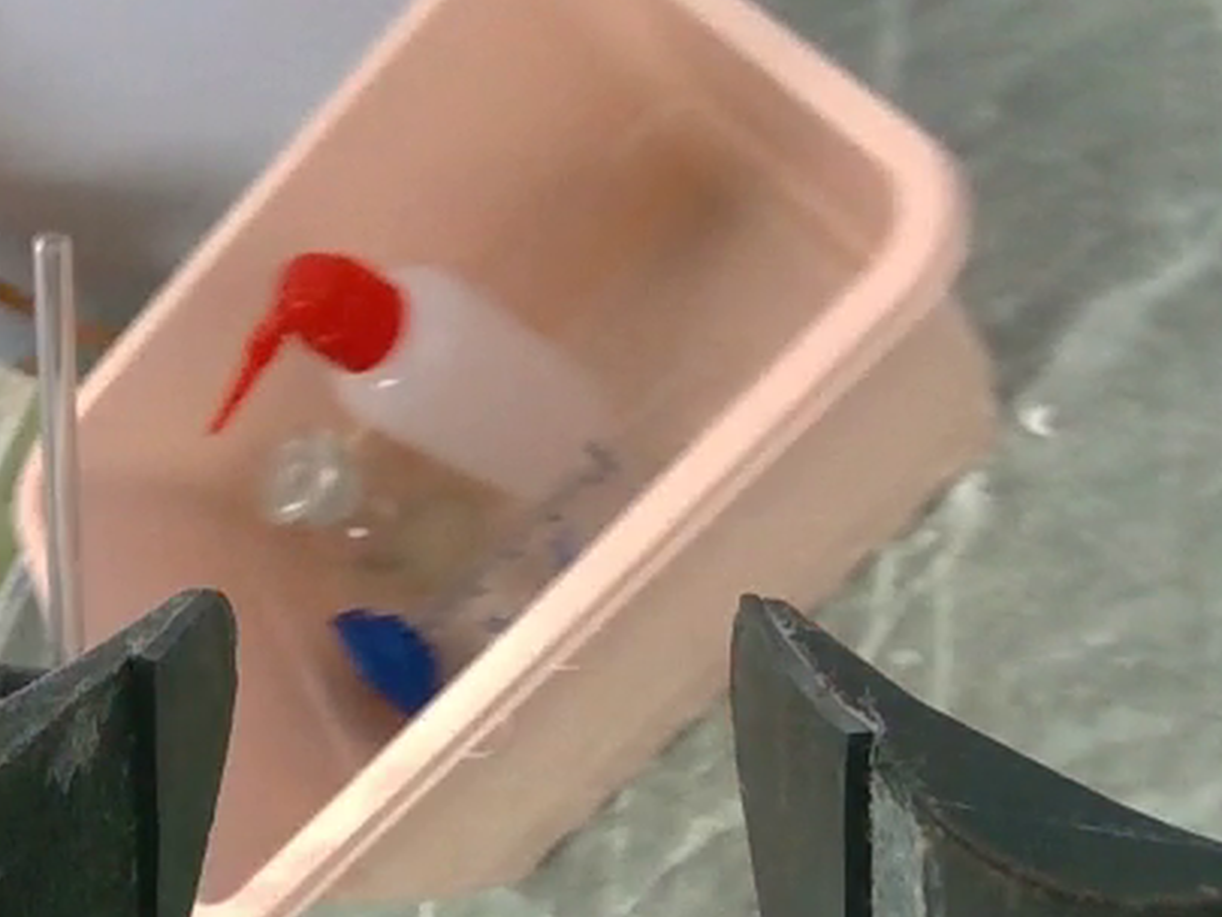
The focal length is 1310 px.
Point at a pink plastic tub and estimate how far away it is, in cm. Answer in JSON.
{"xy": [589, 143], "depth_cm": 48.8}
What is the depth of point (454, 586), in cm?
50.9
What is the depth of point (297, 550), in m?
0.528
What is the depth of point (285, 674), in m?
0.484
